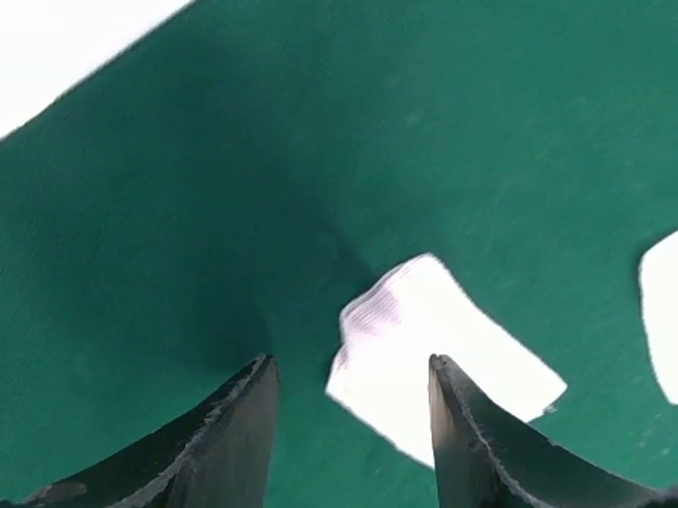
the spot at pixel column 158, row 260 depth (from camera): 5.7 in.
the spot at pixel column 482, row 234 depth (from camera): 6.2 in.
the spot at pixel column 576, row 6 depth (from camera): 5.4 in.
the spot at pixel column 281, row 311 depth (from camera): 6.1 in.
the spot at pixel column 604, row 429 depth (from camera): 7.5 in.
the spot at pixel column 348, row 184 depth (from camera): 5.7 in.
